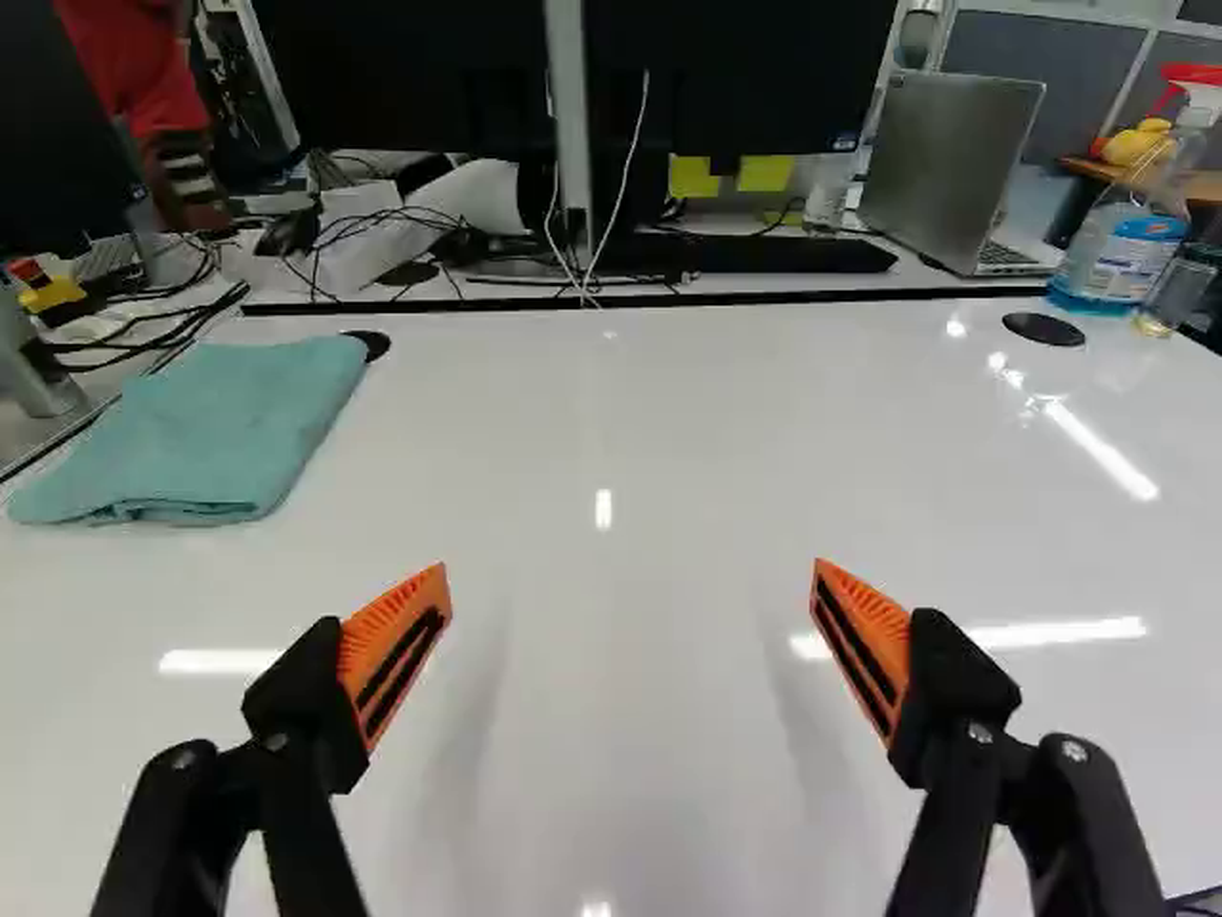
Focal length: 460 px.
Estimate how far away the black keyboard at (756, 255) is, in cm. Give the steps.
Actual span ≈ 43.1 cm
Edges: (602, 255), (894, 255)
Apparent span = 894 - 602 = 292 px
Depth = focal length · actual span / apparent span = 460 · 43.1 / 292 = 67.9 cm
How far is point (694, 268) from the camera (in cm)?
66.5
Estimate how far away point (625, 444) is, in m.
0.38
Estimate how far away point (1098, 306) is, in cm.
57.6
